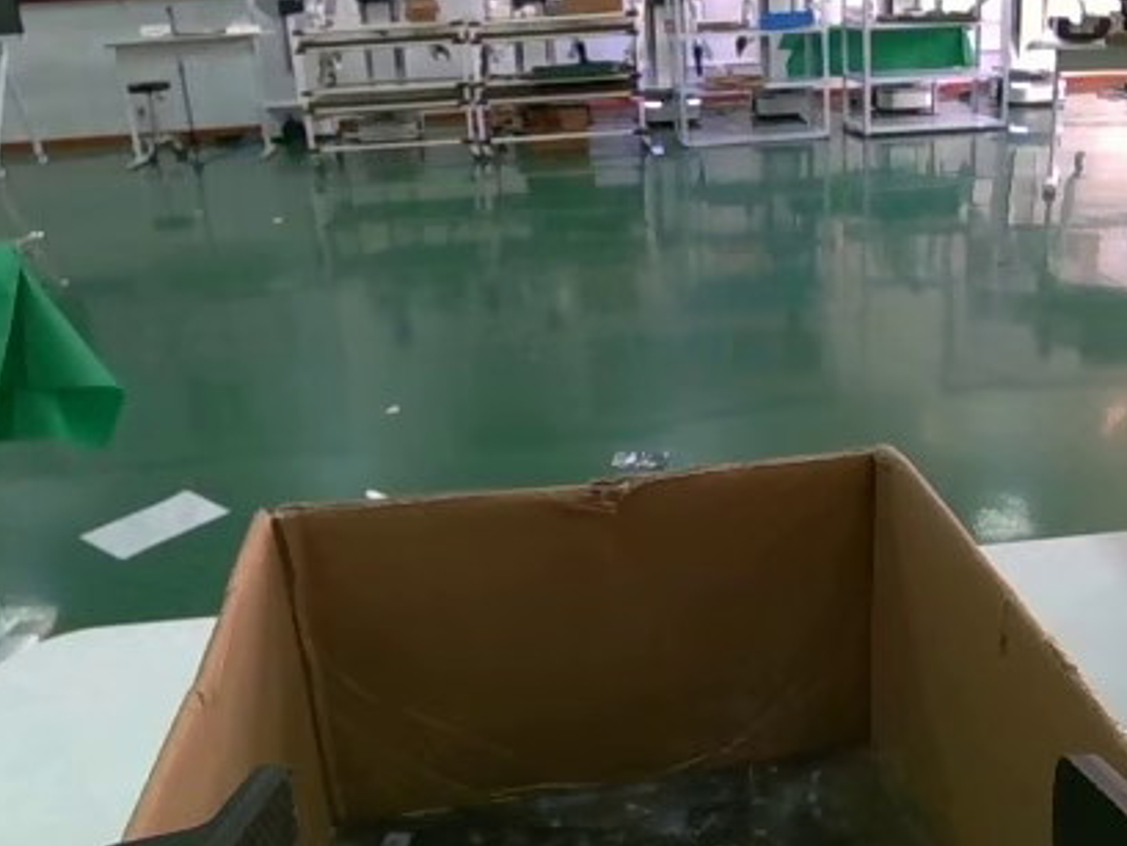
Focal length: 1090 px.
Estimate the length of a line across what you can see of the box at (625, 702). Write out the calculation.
Physical size ≈ 24.7 cm
Endpoints: (193, 689), (1110, 717)
Apparent size = sqrt((1110 - 193)^2 + (717 - 689)^2) = 917 px
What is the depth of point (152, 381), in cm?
307.1
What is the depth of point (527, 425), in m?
2.714
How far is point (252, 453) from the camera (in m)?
2.611
